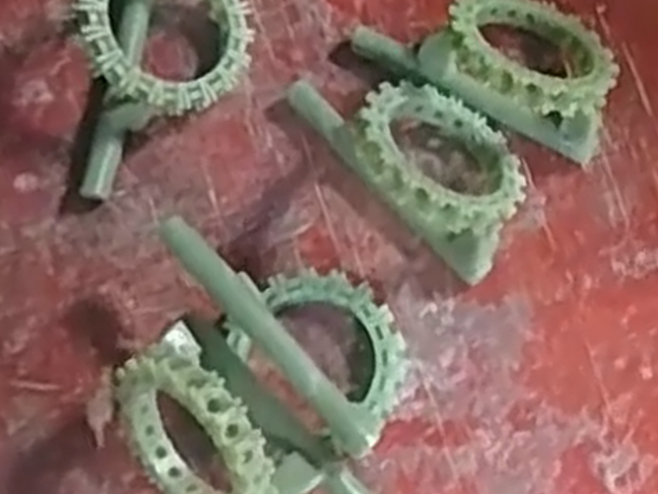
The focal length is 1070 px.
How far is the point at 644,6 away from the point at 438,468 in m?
0.078

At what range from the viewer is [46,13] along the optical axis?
0.174 meters

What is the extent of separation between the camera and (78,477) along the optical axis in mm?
157

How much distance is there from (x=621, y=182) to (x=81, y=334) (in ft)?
0.272

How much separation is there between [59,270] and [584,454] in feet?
0.267

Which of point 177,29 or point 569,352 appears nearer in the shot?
point 569,352

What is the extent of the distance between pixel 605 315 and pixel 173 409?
63mm

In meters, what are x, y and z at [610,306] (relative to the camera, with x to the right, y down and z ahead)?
(0.041, 0.009, 0.153)

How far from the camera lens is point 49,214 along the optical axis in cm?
16.6

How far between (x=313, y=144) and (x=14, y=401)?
0.056 m

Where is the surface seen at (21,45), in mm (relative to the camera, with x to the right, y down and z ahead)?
(-48, -32, 174)

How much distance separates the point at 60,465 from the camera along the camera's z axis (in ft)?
0.516

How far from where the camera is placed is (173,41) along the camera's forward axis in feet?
0.564

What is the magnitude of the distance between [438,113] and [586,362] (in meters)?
0.042

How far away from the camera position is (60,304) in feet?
0.535

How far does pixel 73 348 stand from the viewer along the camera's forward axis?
161 mm

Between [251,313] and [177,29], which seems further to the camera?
[177,29]

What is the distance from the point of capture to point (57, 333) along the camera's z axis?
162 mm

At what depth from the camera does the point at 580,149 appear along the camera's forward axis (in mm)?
155

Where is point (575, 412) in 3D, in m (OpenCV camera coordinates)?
(0.035, 0.024, 0.150)
